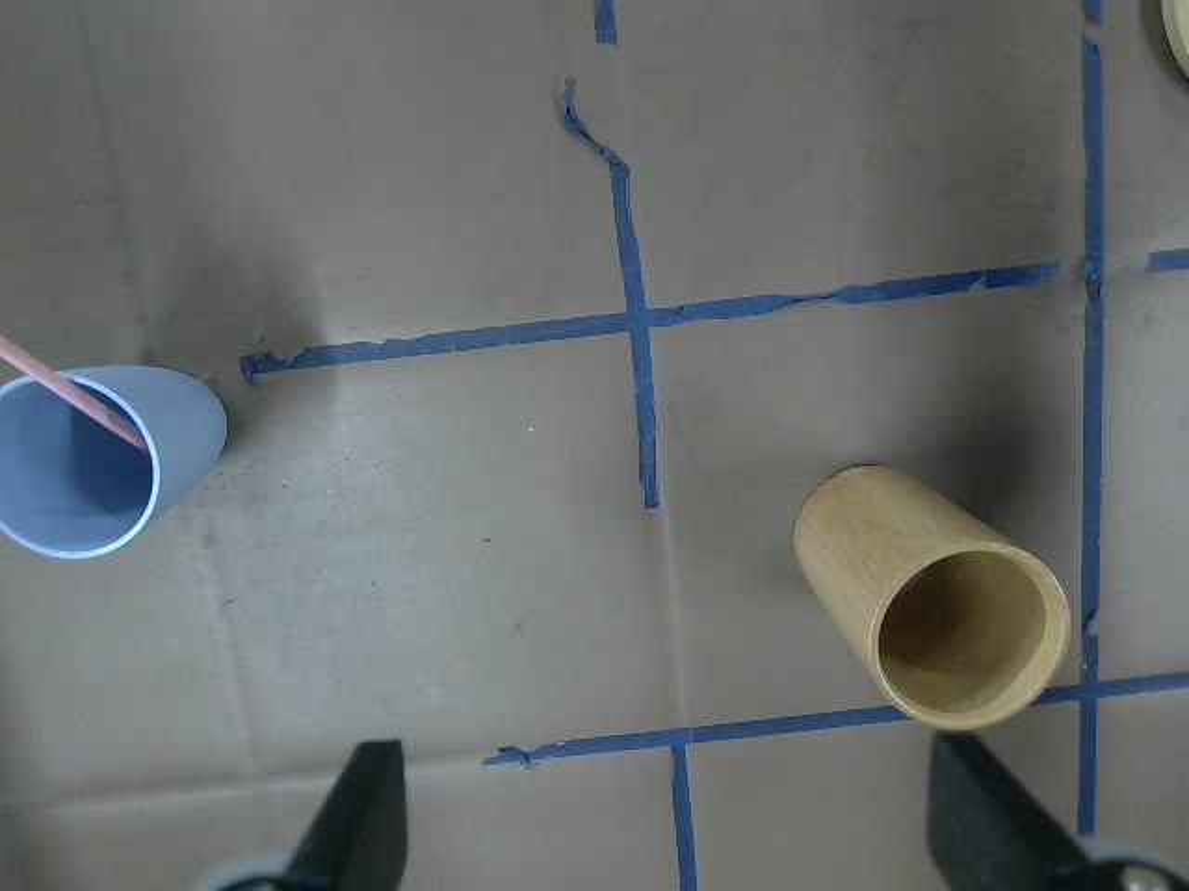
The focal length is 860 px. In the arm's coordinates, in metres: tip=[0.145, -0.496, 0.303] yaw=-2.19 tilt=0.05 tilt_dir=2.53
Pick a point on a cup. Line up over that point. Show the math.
Cup: at (82, 464)
Spot straight below the gripper: (622, 473)
Error right in the picture ≈ -0.256 m
Error up in the picture ≈ 0.019 m
Picture right, in the arm's axes = (cos(yaw), sin(yaw)) = (cos(-2.19), sin(-2.19)) = (-0.580, -0.814)
Picture up, in the arm's axes = (-sin(yaw), cos(yaw)) = (0.814, -0.580)
Move = error right × picture right + error up × picture up = -0.256 × (-0.580, -0.814) + 0.019 × (0.814, -0.580) = (0.164, 0.197) m
Goal = tip + move = (0.145, -0.496) + (0.164, 0.197) = (0.309, -0.299) m
Length of the move = √(0.164² + 0.197²) = 0.256 m
Lined up to begin with (within 0.02 m)? 0.256 ≥ 0.02, so no
